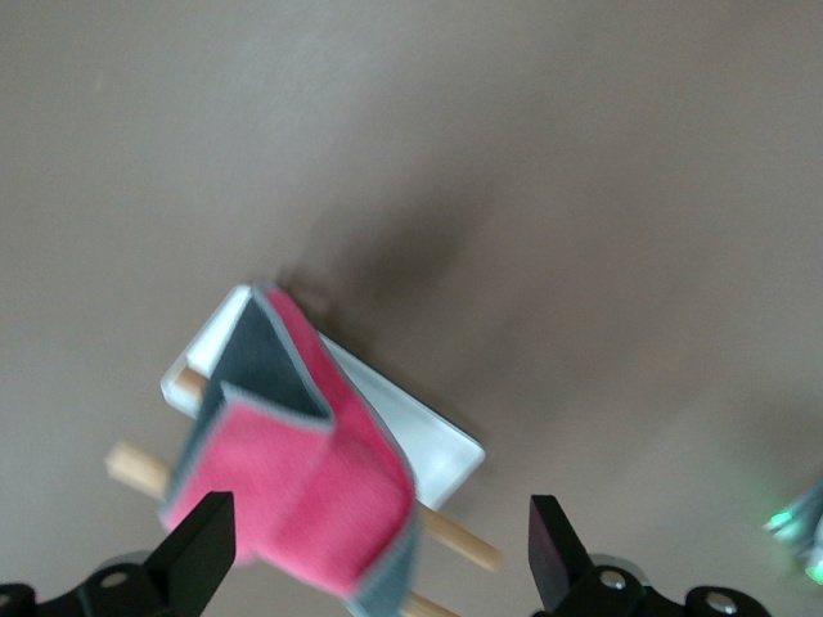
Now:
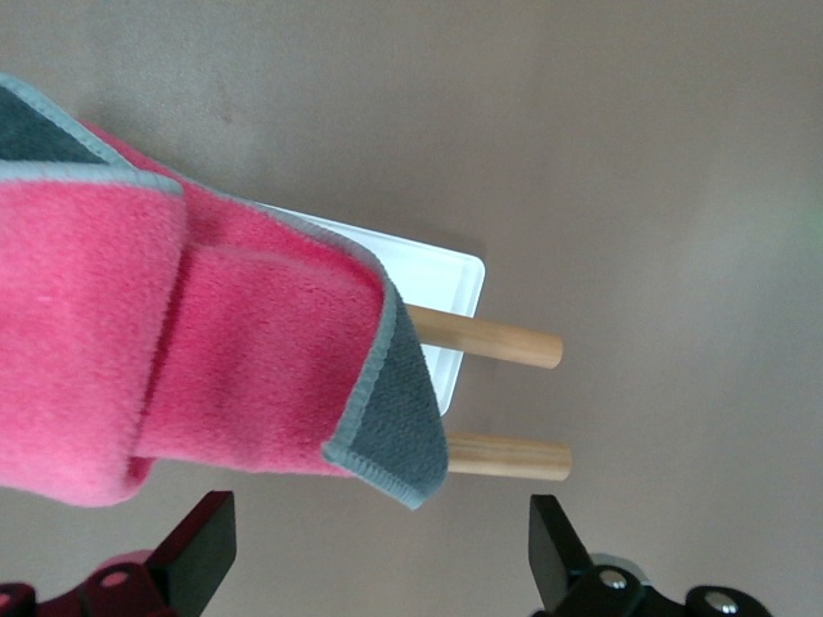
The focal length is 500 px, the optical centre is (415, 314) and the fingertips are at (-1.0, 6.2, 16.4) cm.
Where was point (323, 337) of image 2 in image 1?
[367, 517]
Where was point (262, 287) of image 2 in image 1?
[347, 476]
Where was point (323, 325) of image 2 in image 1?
[369, 510]
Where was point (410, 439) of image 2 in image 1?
[392, 605]
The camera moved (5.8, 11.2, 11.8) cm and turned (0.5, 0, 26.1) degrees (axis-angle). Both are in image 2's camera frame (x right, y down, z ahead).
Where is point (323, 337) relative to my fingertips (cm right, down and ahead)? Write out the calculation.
In image 1: (367, 517)
Lens distortion: small
Corrected for the turn = (367, 517) rotated by (-0.5, 0, -26.1) degrees = (462, 522)
Parallax in y = 522 - 337 = 185 px
Pixels from centre = 522 - 314 = 208 px
Depth = (focal length · move down - pixels from centre · move ahead) / parallax = (500 · 11.2 - 208 · 11.8) / 185 = (5600 - 2454.4) / 185 = 3145.6 / 185 = 17.0 cm
Right of the camera = (x - centre x) · depth / focal length = (323 - 415) · 17.0 / 500 = -3.1 cm
Down from the camera = (y - centre y) · depth / focal length = (337 - 314) · 17.0 / 500 = 0.8 cm
From the fingertips = (right, down, depth) - fingertips = (-3.1, 0.8, 17.0) - (-1.0, 6.2, 16.4) = (-2.1, -5.4, 0.6) cm
Between the fingers? no
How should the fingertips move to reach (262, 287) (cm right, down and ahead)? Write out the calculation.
In image 1: (347, 476)
Lens distortion: small
Corrected for the turn = (347, 476) rotated by (-0.5, 0, -26.1) degrees = (426, 494)
Parallax in y = 494 - 287 = 207 px
Pixels from centre = 494 - 314 = 180 px
Depth = (focal length · move down - pixels from centre · move ahead) / parallax = (500 · 11.2 - 180 · 11.8) / 207 = (5600 - 2124) / 207 = 3476 / 207 = 16.8 cm
Right of the camera = (x - centre x) · depth / focal length = (262 - 415) · 16.8 / 500 = -5.1 cm
Down from the camera = (y - centre y) · depth / focal length = (287 - 314) · 16.8 / 500 = -0.9 cm
From the fingertips = (right, down, depth) - fingertips = (-5.1, -0.9, 16.8) - (-1.0, 6.2, 16.4) = (-4.1, -7.1, 0.4) cm
Between the fingers? no
